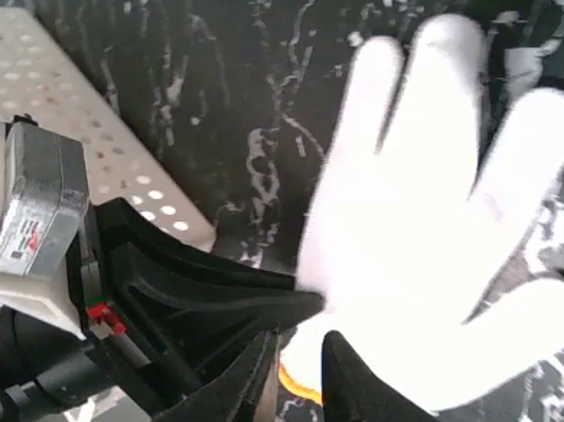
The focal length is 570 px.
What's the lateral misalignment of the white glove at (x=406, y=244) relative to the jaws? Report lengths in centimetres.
right by 4.7cm
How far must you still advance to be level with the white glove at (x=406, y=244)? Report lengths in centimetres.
10.0cm
